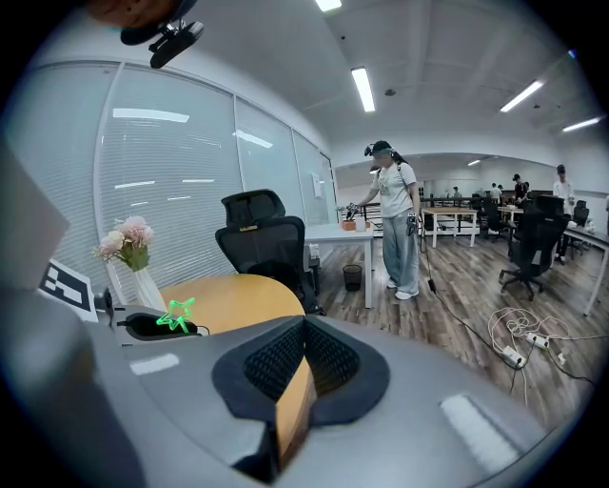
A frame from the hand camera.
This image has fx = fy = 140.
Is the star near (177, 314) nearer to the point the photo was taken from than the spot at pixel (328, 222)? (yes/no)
Yes
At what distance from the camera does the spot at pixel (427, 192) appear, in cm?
335.1
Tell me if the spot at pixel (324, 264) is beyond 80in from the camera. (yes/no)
Yes
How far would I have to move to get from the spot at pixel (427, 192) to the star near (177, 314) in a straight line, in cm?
540.8
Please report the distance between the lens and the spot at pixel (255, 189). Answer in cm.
136.1
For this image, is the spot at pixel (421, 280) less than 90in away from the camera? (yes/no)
Yes
